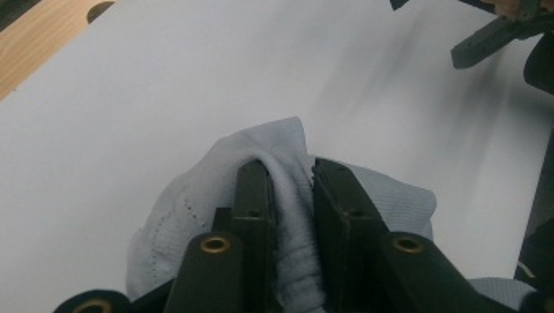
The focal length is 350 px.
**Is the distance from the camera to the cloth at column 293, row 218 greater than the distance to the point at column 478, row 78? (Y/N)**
N

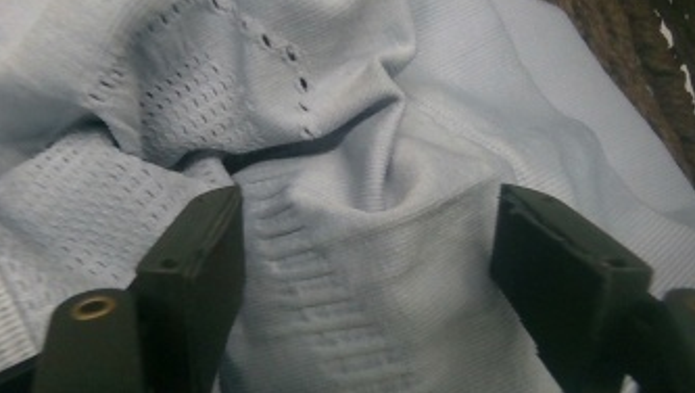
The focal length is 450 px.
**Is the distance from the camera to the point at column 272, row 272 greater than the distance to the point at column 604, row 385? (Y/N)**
Y

